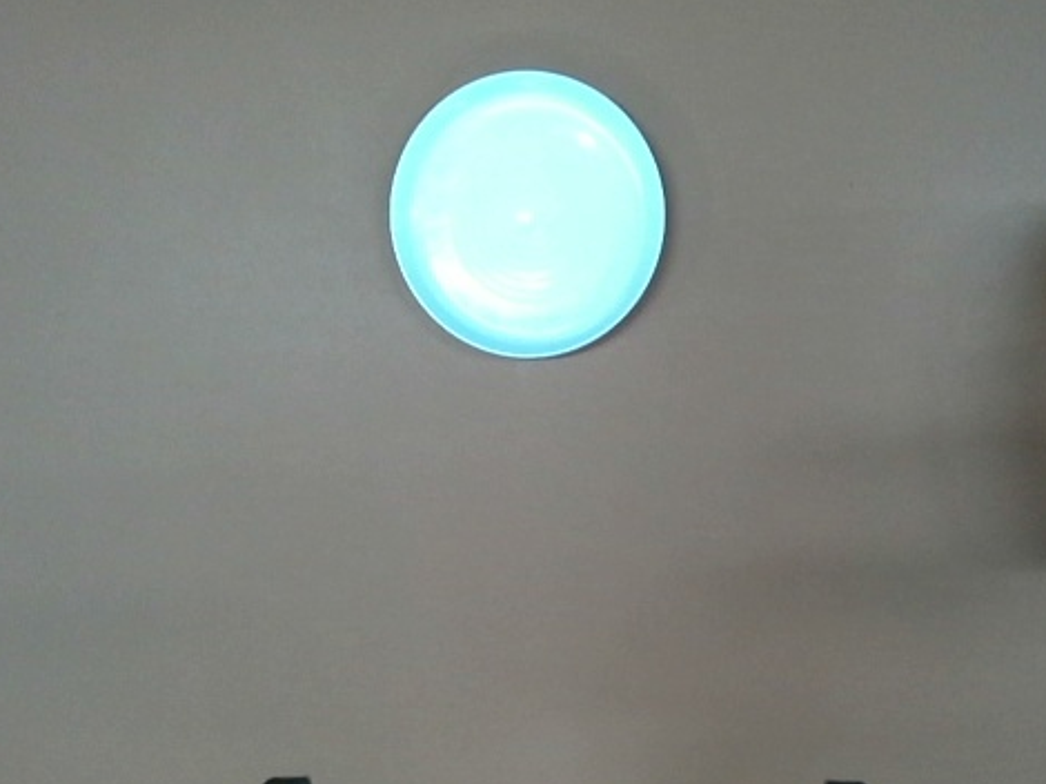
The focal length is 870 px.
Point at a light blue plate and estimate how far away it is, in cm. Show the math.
Pixel: (528, 192)
Edge pixels: (527, 72), (527, 357)
Size in pixels = 357 - 72 = 285 px
Real size ≈ 18.5 cm
Depth = focal length * real size / size in pixels = 870 * 18.5 / 285 = 56.5 cm
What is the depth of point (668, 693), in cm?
65.2
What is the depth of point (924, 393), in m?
0.607
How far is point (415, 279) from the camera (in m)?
0.589
